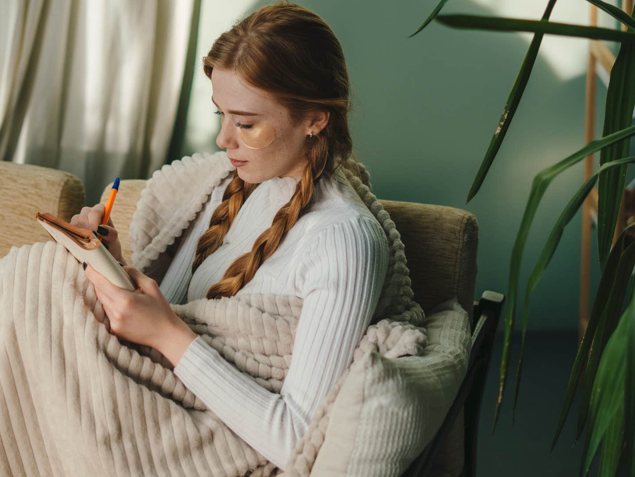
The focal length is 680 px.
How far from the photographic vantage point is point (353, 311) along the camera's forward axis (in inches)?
39.1

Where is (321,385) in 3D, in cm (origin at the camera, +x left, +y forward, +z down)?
(-1, 98, 21)

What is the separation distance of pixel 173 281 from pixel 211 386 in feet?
1.22

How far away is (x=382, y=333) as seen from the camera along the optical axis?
39.9 inches

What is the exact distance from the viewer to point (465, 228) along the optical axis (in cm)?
127

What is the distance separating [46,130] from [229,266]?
3.28 feet

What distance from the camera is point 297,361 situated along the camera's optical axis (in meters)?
1.00

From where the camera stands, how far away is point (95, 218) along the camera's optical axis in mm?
1179

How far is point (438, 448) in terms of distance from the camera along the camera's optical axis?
1134 millimetres

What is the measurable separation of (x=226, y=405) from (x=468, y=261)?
1.78 feet

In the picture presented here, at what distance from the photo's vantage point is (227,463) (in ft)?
3.38

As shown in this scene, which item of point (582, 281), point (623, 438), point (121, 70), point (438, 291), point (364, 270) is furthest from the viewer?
point (582, 281)

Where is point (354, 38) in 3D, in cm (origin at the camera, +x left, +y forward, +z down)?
(-11, 213, -62)

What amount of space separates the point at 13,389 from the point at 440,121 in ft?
5.27

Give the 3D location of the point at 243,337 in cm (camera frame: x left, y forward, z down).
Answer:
(12, 107, 16)

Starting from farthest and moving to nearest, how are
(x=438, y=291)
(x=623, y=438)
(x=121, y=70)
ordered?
(x=121, y=70) > (x=438, y=291) > (x=623, y=438)

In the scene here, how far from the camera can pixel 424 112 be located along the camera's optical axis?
2222mm

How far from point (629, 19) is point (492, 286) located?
1.64 m

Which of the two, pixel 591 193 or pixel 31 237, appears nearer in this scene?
pixel 31 237

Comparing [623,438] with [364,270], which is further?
[364,270]

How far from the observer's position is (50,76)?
74.2 inches

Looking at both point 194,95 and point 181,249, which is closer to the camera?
point 181,249

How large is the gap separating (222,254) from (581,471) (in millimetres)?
704
